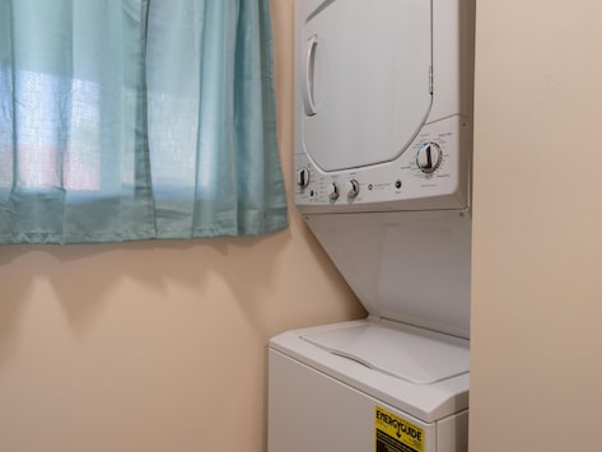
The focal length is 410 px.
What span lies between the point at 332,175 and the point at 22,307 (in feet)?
3.32

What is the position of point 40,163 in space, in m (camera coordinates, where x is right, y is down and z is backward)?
(-0.75, -0.18, -1.23)

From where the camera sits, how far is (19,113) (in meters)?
1.20

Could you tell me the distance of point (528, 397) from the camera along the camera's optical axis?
69cm

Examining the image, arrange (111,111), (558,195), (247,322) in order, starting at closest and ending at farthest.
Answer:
(558,195) < (111,111) < (247,322)

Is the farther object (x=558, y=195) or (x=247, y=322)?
(x=247, y=322)

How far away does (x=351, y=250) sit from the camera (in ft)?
5.08

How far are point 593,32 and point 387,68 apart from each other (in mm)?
607

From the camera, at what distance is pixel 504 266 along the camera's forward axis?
0.72m

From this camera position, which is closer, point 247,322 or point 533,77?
point 533,77

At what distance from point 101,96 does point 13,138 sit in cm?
26

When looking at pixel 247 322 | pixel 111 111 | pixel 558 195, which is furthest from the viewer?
pixel 247 322

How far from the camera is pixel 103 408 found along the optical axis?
4.57ft

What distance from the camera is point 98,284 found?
53.9 inches

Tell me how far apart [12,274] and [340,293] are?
116cm

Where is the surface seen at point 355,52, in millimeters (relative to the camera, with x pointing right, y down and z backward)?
(174, -543, -1263)

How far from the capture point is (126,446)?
1432mm

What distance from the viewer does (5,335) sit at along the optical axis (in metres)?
1.26

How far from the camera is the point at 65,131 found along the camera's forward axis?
1.26 metres

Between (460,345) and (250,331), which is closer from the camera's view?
(460,345)

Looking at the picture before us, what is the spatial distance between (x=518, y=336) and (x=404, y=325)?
2.89 feet

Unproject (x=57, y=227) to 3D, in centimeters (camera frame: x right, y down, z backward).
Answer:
(-70, 0, -125)

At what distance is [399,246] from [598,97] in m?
0.79
